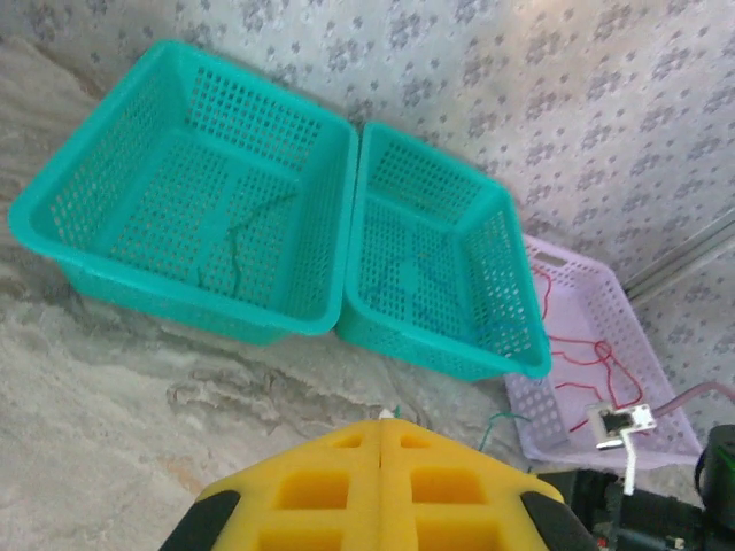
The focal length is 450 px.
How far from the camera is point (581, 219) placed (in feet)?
2.742

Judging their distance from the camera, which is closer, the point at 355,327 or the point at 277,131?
the point at 355,327

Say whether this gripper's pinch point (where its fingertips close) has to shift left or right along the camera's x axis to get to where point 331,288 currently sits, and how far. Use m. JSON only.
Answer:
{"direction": "left", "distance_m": 0.040}

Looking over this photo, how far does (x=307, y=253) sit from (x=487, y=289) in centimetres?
27.3

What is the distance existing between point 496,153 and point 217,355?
0.524m

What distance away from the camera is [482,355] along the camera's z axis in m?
0.467

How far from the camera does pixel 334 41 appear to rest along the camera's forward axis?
58.1 centimetres

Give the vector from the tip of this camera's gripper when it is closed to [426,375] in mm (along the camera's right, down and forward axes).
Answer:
(65, 88, 462)

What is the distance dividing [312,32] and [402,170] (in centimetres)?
22.7

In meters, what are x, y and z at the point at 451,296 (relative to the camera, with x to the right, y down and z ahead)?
(0.115, 0.030, 0.659)

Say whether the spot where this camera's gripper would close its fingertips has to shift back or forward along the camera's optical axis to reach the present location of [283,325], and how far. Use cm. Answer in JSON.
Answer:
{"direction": "forward", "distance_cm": 28.1}

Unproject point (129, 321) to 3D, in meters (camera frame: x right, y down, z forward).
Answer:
(-0.229, 0.043, 0.421)

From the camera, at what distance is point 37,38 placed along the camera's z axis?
56.8cm

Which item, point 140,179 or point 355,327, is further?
point 140,179

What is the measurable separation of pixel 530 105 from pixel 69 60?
0.630 m

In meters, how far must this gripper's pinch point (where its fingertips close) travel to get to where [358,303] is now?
0.336

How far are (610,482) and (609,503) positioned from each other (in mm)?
25

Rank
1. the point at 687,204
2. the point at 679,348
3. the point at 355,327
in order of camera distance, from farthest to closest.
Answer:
the point at 679,348, the point at 687,204, the point at 355,327

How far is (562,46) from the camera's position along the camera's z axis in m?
0.592

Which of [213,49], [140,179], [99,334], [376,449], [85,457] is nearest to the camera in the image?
[376,449]

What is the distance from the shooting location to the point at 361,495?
2.49 inches

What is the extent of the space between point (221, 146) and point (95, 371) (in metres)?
0.342

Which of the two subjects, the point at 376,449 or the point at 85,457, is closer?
the point at 376,449

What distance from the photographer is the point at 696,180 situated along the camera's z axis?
77.2 centimetres

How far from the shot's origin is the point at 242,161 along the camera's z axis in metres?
0.617

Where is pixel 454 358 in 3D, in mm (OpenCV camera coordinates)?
(91, 92, 504)

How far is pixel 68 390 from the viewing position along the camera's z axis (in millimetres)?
366
